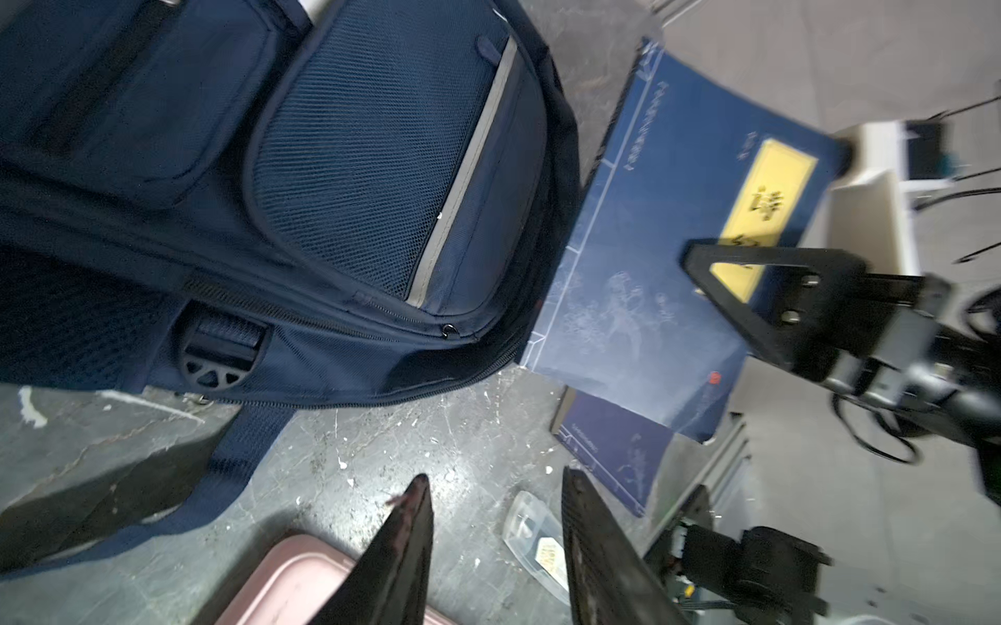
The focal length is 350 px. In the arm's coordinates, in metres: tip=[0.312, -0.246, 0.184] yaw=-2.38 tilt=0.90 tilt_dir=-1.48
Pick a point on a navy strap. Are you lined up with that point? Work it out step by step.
Navy strap: at (255, 428)
Spot straight below the gripper: (331, 426)
Gap right in the picture: about -0.041 m
Gap up in the picture: about 0.003 m
Picture right, in the arm's axes = (cos(yaw), sin(yaw)) = (cos(-2.38), sin(-2.38)) = (-0.724, -0.690)
Picture up, in the arm's axes = (-sin(yaw), cos(yaw)) = (0.690, -0.724)
Move = gap right * picture right + gap up * picture up = -0.041 * (-0.724, -0.690) + 0.003 * (0.690, -0.724) = (0.032, 0.026) m
New position = tip + move = (0.312, -0.246) + (0.032, 0.026) = (0.344, -0.220) m
Distance to move = sqrt(0.032^2 + 0.026^2) = 0.041 m
Lined up (within 0.02 m)? 0.041 >= 0.02, so no
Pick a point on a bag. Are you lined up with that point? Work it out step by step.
Bag: at (290, 204)
Spot straight below the gripper: (331, 426)
Gap right in the picture: about -0.043 m
Gap up in the picture: about 0.109 m
Picture right, in the arm's axes = (cos(yaw), sin(yaw)) = (cos(-2.38), sin(-2.38)) = (-0.724, -0.690)
Picture up, in the arm's axes = (-sin(yaw), cos(yaw)) = (0.690, -0.724)
Move = gap right * picture right + gap up * picture up = -0.043 * (-0.724, -0.690) + 0.109 * (0.690, -0.724) = (0.106, -0.049) m
New position = tip + move = (0.312, -0.246) + (0.106, -0.049) = (0.418, -0.295) m
Distance to move = sqrt(0.106^2 + (-0.049)^2) = 0.117 m
Lined up (within 0.02 m)? 0.117 >= 0.02, so no
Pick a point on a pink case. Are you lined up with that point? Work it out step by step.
Pink case: at (304, 569)
Spot straight below the gripper: (331, 426)
Gap right in the picture: about -0.015 m
Gap up in the picture: about -0.063 m
Picture right, in the arm's axes = (cos(yaw), sin(yaw)) = (cos(-2.38), sin(-2.38)) = (-0.724, -0.690)
Picture up, in the arm's axes = (-sin(yaw), cos(yaw)) = (0.690, -0.724)
Move = gap right * picture right + gap up * picture up = -0.015 * (-0.724, -0.690) + (-0.063) * (0.690, -0.724) = (-0.033, 0.056) m
New position = tip + move = (0.312, -0.246) + (-0.033, 0.056) = (0.279, -0.190) m
Distance to move = sqrt((-0.033)^2 + 0.056^2) = 0.065 m
Lined up (within 0.02 m)? 0.065 >= 0.02, so no
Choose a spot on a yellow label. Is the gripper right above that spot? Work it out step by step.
Yellow label: at (780, 172)
Spot straight below the gripper: (331, 426)
Gap right in the picture: about 0.175 m
Gap up in the picture: about 0.134 m
Picture right, in the arm's axes = (cos(yaw), sin(yaw)) = (cos(-2.38), sin(-2.38)) = (-0.724, -0.690)
Picture up, in the arm's axes = (-sin(yaw), cos(yaw)) = (0.690, -0.724)
Move = gap right * picture right + gap up * picture up = 0.175 * (-0.724, -0.690) + 0.134 * (0.690, -0.724) = (-0.034, -0.218) m
New position = tip + move = (0.312, -0.246) + (-0.034, -0.218) = (0.278, -0.464) m
Distance to move = sqrt((-0.034)^2 + (-0.218)^2) = 0.221 m
Lined up (within 0.02 m)? 0.221 >= 0.02, so no
